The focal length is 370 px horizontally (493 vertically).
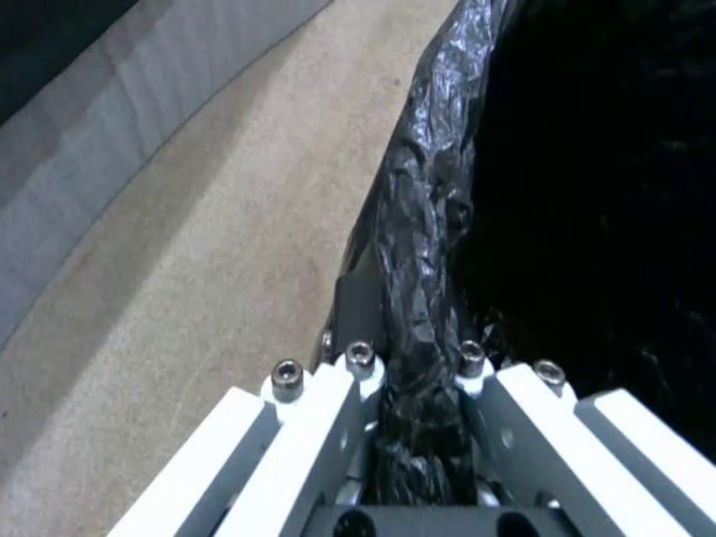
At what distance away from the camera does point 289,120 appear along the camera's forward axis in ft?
2.045

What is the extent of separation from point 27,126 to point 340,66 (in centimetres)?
48.2

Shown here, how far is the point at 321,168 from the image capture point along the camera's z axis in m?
0.586

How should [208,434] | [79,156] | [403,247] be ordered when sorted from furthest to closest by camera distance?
1. [79,156]
2. [403,247]
3. [208,434]

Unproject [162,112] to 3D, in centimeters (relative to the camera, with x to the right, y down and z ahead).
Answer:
(-29.4, -17.4, 54.0)

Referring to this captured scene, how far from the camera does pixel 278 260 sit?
20.03 inches

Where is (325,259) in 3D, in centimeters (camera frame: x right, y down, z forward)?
(-4.8, -0.8, 51.8)

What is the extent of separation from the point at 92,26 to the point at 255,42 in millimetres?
325

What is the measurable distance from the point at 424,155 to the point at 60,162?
19.26 inches

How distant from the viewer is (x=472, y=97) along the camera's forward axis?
0.128 m

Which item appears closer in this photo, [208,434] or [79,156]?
[208,434]

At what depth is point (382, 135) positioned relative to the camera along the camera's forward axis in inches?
24.67

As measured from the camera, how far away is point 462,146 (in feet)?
0.396

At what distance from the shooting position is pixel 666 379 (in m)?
0.205

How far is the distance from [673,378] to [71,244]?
624 millimetres

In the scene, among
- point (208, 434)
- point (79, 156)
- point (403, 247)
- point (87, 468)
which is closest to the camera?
point (208, 434)

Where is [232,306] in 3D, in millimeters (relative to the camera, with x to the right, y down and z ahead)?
(-166, 38, 475)

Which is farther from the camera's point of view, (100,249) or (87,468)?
(100,249)

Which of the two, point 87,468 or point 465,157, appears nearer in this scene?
point 465,157

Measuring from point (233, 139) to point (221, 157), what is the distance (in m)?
0.034

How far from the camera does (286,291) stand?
49.1 centimetres

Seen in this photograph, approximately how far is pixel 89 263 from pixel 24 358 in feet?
0.351

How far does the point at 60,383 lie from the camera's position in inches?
16.33
